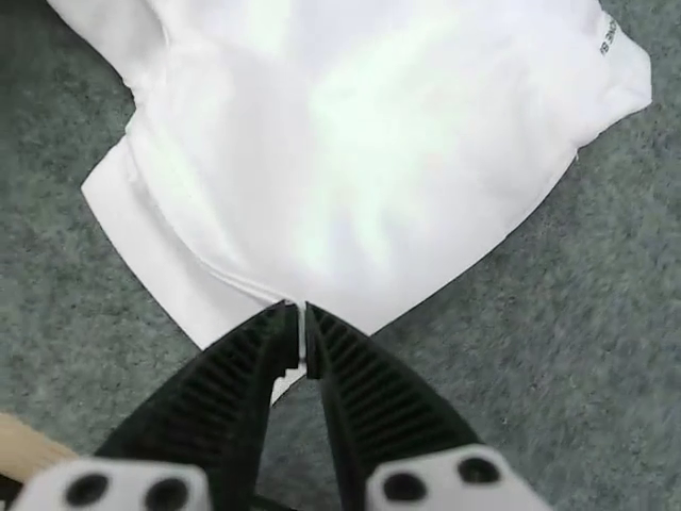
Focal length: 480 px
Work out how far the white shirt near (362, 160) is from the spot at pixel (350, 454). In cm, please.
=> About 12.3 centimetres, straight-line.
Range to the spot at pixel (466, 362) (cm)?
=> 22.4 centimetres.
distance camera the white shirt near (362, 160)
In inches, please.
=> Its depth is about 7.3 inches.
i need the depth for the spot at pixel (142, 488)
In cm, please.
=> Looks like 7.1 centimetres.
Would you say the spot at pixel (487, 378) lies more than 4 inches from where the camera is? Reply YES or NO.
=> YES
